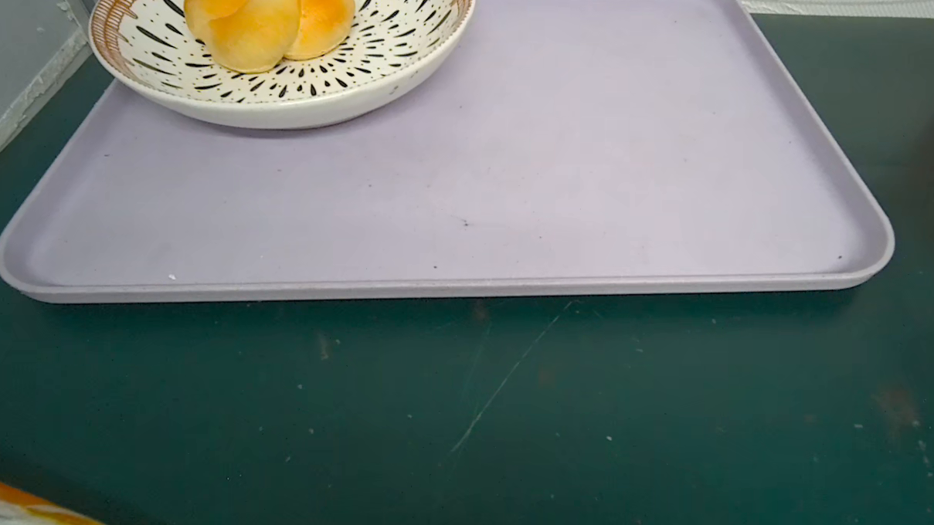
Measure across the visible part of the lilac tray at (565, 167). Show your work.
True size: about 38.1 cm
Edge pixels: (67, 144), (828, 130)
Apparent size = sqrt((828 - 67)^2 + (144 - 130)^2) = 761 px
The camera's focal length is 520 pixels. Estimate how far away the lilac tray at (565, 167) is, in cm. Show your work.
Depth = focal length * true size / apparent size = 520 * 38.1 / 761 = 26.0 cm
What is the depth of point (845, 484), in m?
0.172
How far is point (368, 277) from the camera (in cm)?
21.9
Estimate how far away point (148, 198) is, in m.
0.244
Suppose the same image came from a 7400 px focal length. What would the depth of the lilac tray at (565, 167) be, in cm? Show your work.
Depth = focal length * true size / apparent size = 7400 * 38.1 / 761 = 370.5 cm
